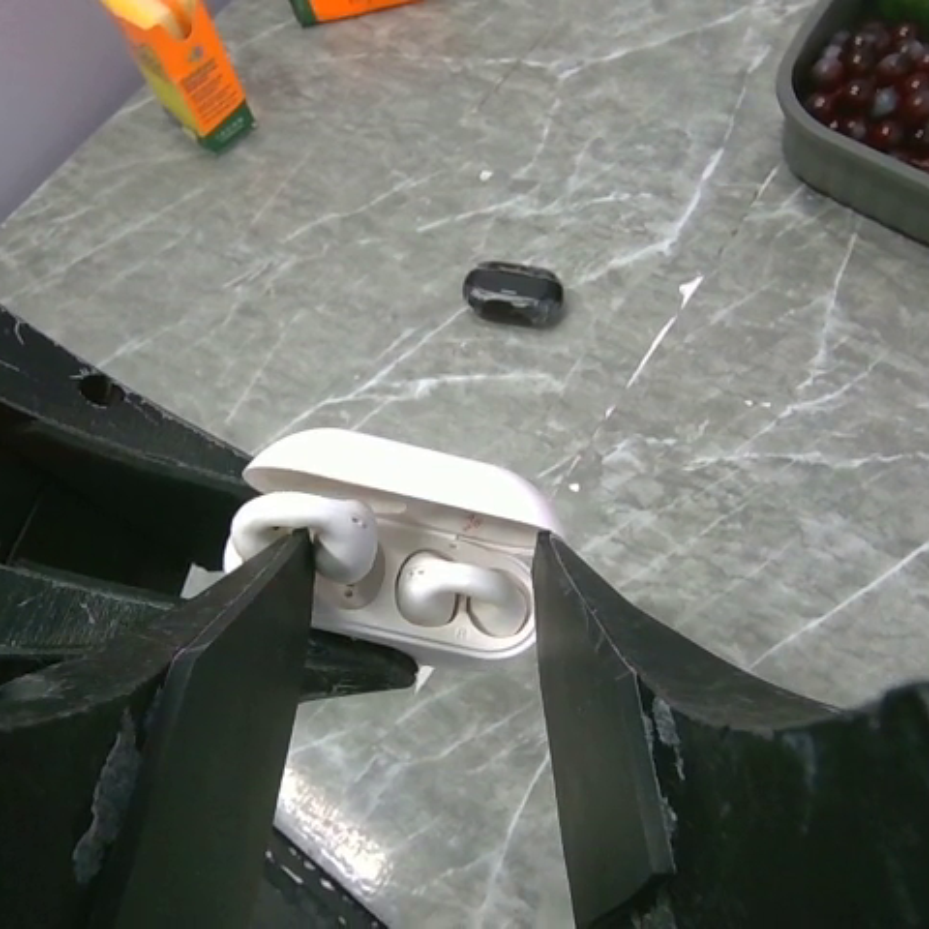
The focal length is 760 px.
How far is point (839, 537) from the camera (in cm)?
43.2
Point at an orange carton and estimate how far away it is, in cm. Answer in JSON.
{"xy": [175, 43], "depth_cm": 53.1}
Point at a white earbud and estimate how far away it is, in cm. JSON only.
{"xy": [343, 523], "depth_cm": 14.5}
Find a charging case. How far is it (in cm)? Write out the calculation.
Location: (455, 508)
Edges: (368, 640), (415, 448)
Span in pixels = √((415 − 368)² + (640 − 448)²) = 198 px
True span ≈ 3.9 cm
Depth = focal length × true span / span in pixels = 760 × 3.9 / 198 = 15.0 cm
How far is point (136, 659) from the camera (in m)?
0.087
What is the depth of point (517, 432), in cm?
48.4
